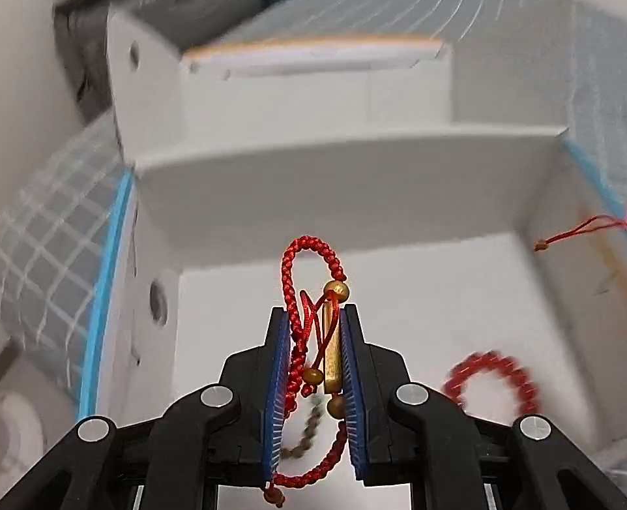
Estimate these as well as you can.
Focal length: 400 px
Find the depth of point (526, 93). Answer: 0.314 m
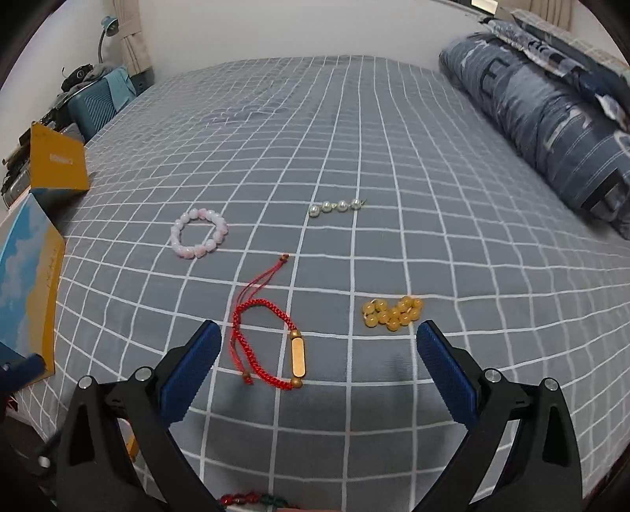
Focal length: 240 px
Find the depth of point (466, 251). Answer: 0.223 m
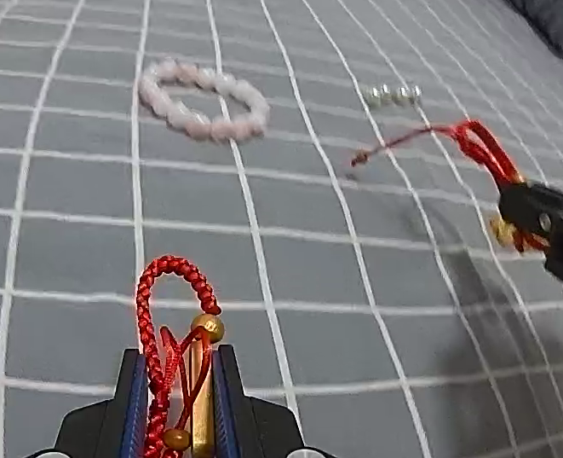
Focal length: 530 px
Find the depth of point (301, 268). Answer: 0.222 m
